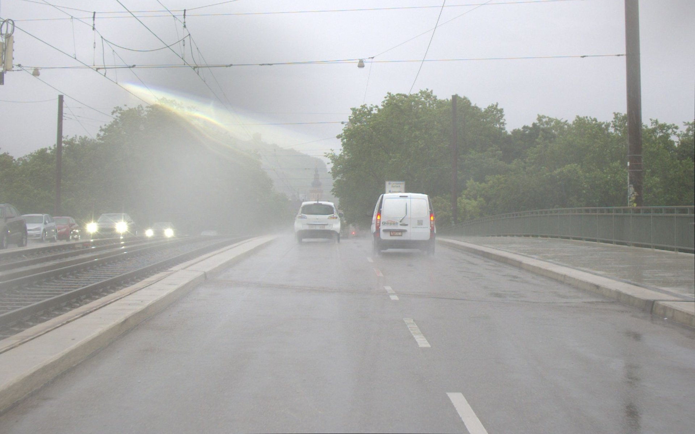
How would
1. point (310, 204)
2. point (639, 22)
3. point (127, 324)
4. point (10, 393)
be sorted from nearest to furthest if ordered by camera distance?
point (10, 393) < point (127, 324) < point (639, 22) < point (310, 204)

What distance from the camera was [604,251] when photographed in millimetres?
42312

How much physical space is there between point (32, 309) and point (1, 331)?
11.1 ft

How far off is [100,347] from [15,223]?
30755 mm

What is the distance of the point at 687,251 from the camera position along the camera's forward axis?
106ft

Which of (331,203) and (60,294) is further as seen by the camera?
(331,203)

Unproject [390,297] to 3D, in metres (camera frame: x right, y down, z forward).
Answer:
(0.70, 1.31, 19.38)

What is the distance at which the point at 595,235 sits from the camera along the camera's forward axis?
44149 mm

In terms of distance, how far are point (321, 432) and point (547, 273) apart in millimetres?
18268

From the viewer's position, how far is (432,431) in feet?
26.8

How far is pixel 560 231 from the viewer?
5147cm

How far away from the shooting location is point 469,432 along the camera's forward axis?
325 inches

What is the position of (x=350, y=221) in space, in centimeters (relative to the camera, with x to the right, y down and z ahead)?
(20, 33, 4798)

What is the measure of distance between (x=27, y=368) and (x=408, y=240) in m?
24.4

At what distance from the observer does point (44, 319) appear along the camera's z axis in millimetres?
14914

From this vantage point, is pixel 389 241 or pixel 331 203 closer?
pixel 389 241

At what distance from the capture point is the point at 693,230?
31703 mm

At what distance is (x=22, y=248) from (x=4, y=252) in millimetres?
2771

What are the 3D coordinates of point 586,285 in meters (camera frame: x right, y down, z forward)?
(4.21, 1.27, 21.64)

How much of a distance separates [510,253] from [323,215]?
15.9 metres

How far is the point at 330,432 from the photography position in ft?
27.0

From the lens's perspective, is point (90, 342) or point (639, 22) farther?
point (639, 22)

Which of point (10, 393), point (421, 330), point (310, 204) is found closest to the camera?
point (10, 393)
